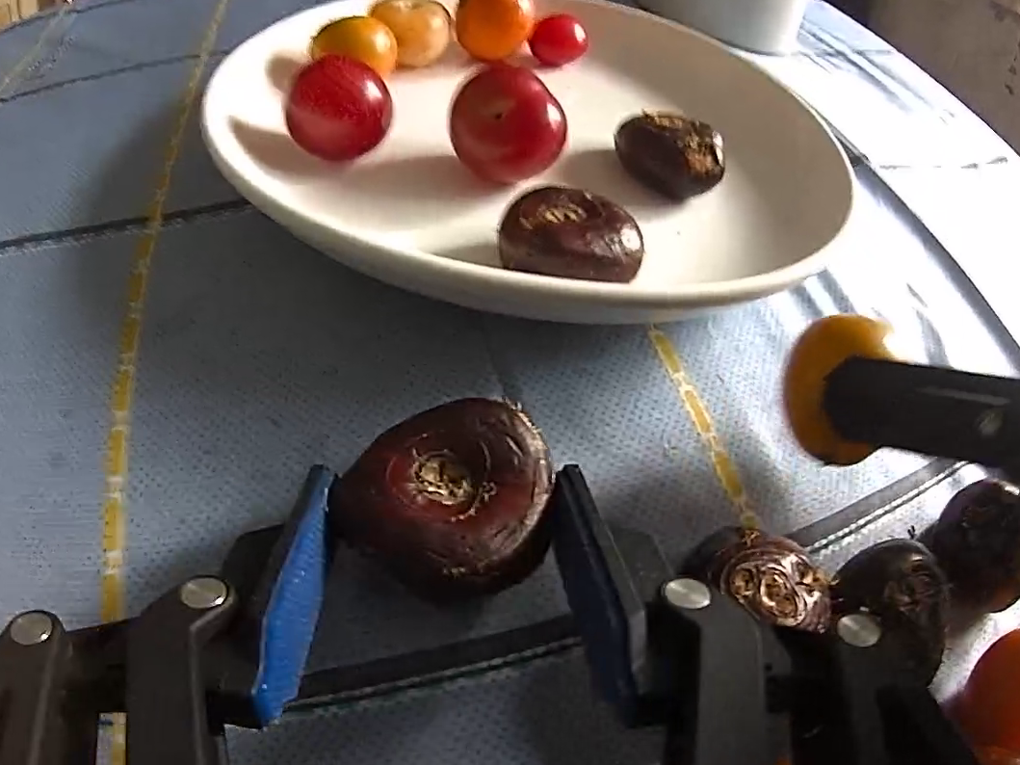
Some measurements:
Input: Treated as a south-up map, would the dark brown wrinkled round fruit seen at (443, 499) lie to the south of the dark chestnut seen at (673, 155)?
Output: no
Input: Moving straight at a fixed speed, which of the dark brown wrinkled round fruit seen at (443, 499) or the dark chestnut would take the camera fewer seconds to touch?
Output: the dark brown wrinkled round fruit
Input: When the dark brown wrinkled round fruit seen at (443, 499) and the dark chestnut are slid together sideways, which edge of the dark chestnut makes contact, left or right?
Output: left
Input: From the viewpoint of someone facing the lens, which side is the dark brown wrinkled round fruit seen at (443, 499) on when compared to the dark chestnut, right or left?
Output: right
